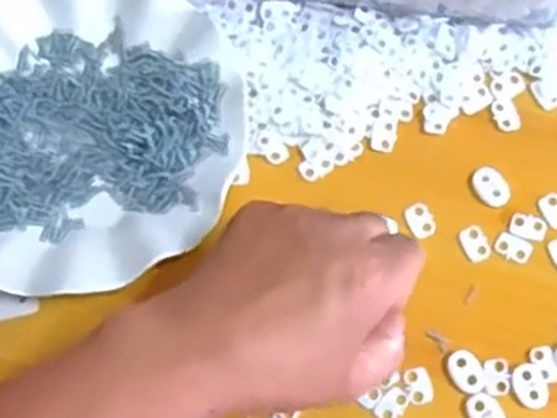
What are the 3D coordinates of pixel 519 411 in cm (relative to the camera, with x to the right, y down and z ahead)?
(11.9, 9.9, 38.7)

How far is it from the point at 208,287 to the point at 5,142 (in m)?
0.189

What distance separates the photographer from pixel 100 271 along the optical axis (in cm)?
43.7

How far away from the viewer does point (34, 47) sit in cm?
49.6

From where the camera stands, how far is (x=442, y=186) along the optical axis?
17.29 inches

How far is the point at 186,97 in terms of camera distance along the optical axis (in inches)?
18.07

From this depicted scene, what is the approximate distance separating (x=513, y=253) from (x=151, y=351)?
195 millimetres

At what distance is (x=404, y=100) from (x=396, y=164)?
0.037 m

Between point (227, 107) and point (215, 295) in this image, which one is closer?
point (215, 295)

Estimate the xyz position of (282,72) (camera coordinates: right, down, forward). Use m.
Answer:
(0.004, -0.076, 0.472)

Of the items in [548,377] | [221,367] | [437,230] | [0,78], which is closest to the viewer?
[221,367]

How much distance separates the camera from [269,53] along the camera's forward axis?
0.477m

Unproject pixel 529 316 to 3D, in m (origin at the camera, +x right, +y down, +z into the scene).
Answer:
(0.129, 0.055, 0.405)

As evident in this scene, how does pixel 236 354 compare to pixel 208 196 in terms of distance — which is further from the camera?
pixel 208 196

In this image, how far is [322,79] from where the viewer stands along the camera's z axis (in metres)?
0.467

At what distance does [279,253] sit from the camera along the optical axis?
345 mm

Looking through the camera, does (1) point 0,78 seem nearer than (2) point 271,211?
No

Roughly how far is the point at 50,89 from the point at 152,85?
0.193 feet

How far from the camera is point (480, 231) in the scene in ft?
1.396

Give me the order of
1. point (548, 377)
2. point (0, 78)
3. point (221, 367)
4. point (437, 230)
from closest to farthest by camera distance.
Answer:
1. point (221, 367)
2. point (548, 377)
3. point (437, 230)
4. point (0, 78)

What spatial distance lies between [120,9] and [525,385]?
1.002 feet

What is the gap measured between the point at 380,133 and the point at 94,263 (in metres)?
0.166

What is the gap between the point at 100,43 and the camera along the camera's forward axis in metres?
0.496
